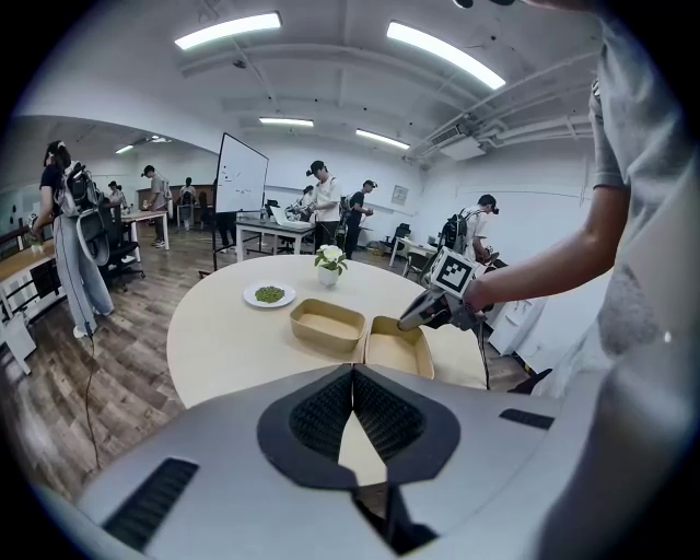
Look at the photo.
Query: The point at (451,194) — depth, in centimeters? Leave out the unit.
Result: 325
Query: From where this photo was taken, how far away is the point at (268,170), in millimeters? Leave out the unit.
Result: 3764
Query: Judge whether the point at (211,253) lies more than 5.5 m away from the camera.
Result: nope
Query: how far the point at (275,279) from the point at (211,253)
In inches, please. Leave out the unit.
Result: 121
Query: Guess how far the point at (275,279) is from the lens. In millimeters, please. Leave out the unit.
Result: 592
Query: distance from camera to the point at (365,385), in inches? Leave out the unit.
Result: 4
